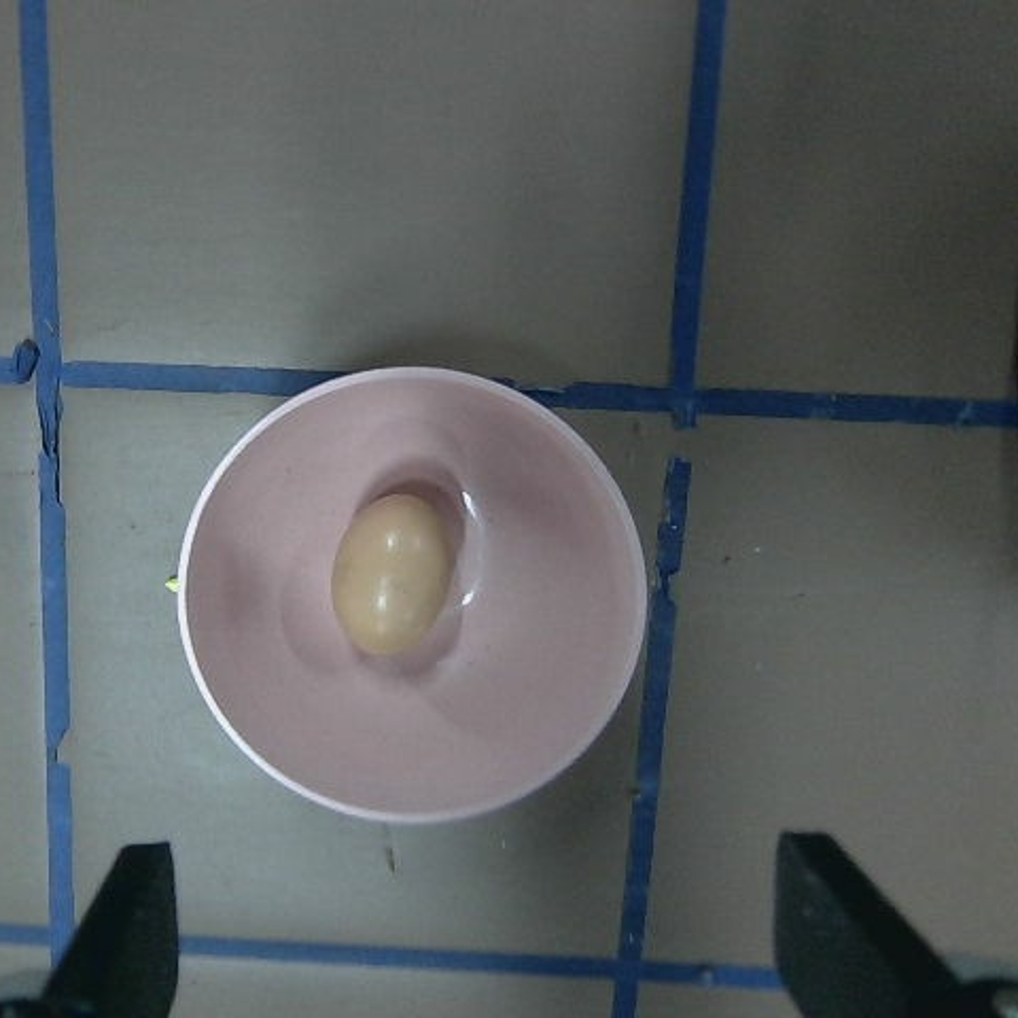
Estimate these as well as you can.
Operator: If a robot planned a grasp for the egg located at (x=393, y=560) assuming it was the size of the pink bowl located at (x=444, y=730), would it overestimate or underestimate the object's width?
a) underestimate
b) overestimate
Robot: b
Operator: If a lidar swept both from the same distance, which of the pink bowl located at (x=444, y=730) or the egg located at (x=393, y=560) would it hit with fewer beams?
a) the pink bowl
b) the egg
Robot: b
